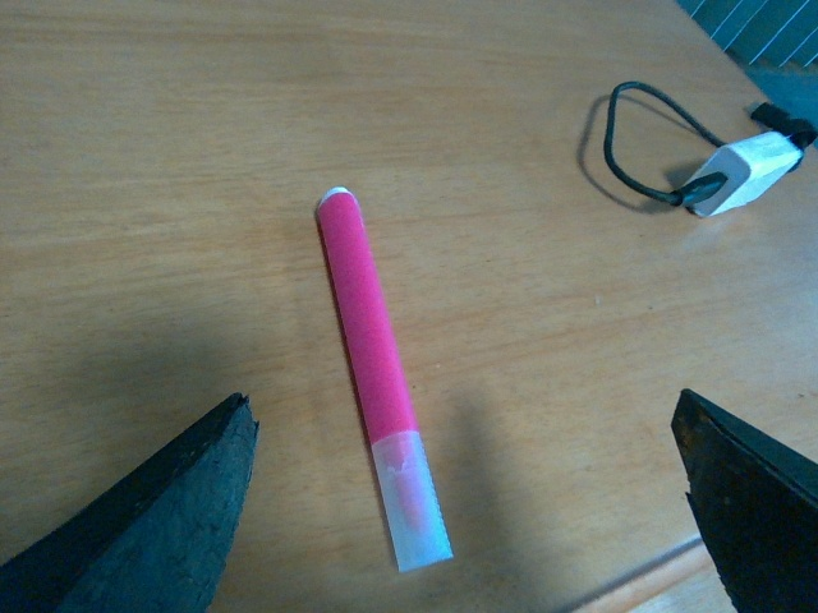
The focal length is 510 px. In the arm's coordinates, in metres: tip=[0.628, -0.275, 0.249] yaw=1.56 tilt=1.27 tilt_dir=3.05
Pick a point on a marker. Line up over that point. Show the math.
Marker: at (381, 378)
Going straight down, the gripper lands at: (393, 507)
Error right in the image ≈ -0.007 m
Error up in the image ≈ 0.035 m
Image right, in the arm's axes = (cos(yaw), sin(yaw)) = (cos(1.56), sin(1.56)) = (0.011, 1.000)
Image up, in the arm's axes = (-sin(yaw), cos(yaw)) = (-1.000, 0.011)
Move = error right · image right + error up · image up = -0.007 · (0.011, 1.000) + 0.035 · (-1.000, 0.011) = (-0.035, -0.007) m
Goal = tip + move = (0.628, -0.275) + (-0.035, -0.007) = (0.593, -0.282) m
Distance to move = √((-0.035)² + (-0.007)²) = 0.036 m
Lined up already (within 0.02 m)? 0.036 ≥ 0.02, so no
